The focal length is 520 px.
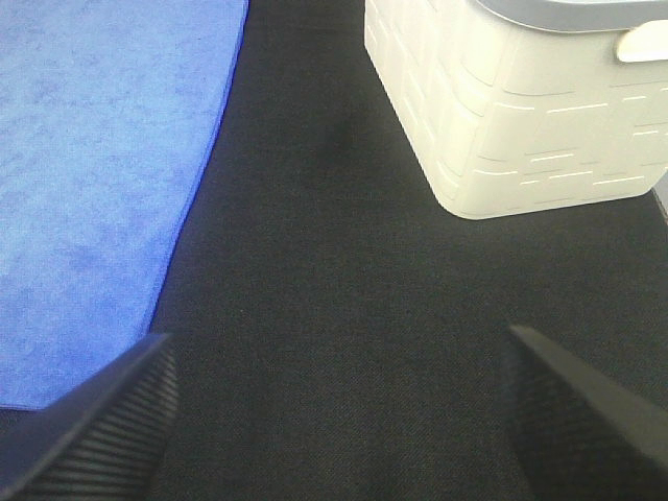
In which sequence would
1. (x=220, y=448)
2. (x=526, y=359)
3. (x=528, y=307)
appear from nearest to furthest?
(x=526, y=359) → (x=220, y=448) → (x=528, y=307)

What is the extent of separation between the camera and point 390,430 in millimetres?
354

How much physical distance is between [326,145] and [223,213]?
13.0 cm

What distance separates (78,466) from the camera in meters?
0.076

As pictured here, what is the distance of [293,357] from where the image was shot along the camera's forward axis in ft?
1.255

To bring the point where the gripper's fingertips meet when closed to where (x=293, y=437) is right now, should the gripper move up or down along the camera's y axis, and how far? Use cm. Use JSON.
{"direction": "down", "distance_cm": 10.5}

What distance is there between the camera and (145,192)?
1.548 feet

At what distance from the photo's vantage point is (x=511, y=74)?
1.102 feet

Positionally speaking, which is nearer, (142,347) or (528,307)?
(142,347)

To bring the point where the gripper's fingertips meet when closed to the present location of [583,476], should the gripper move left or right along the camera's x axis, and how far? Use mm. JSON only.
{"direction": "right", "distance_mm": 41}

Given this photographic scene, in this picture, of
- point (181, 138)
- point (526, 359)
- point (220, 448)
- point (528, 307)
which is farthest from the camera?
point (181, 138)

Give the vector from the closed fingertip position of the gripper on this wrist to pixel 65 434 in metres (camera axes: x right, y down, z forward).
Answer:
(-0.039, -0.002, -0.045)

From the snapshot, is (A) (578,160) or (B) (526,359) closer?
(B) (526,359)

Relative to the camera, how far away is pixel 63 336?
381 mm

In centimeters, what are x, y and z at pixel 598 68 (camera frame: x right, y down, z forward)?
(17.0, -10.5, 33.8)

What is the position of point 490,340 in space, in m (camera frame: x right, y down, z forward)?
(0.119, 0.083, 0.401)

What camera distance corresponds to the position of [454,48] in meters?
0.375

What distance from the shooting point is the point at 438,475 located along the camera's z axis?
13.34 inches

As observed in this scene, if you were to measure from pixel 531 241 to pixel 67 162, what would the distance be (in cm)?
43.0

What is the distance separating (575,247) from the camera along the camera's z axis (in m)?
0.462

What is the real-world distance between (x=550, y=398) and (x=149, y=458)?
7.7 cm

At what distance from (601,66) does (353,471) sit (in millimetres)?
304

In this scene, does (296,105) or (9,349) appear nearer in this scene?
(9,349)

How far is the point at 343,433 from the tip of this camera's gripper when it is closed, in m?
0.253

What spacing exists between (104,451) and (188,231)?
37.6cm

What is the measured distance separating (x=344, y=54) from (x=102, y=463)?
60.0 cm

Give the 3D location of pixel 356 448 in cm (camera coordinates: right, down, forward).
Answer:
(1.5, 14.2, 34.6)
